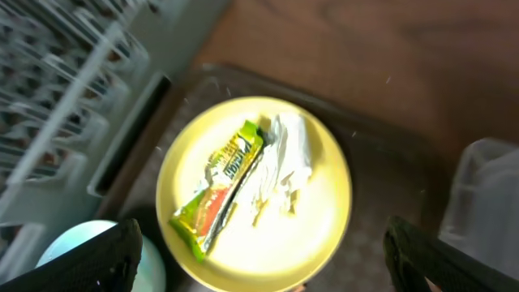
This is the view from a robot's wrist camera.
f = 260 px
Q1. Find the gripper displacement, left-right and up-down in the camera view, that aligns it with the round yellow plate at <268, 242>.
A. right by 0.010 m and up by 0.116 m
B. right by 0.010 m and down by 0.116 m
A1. B

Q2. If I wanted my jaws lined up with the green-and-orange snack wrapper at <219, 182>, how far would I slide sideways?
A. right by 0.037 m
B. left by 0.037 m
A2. B

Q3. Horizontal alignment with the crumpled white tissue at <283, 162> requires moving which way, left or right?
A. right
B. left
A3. A

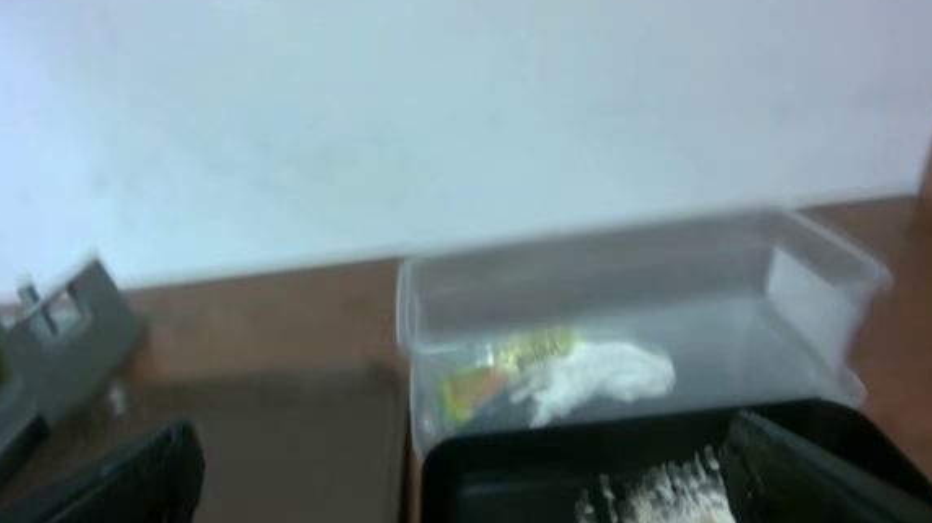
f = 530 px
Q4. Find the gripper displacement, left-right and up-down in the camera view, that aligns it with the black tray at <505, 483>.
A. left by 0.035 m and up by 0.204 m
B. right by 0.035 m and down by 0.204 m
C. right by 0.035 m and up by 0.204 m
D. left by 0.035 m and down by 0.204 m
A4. B

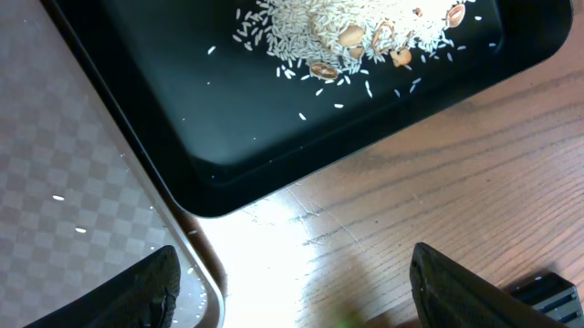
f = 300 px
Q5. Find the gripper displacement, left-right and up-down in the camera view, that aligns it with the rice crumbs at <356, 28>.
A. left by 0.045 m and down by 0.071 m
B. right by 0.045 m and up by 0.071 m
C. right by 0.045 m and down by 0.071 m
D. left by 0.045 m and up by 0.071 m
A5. B

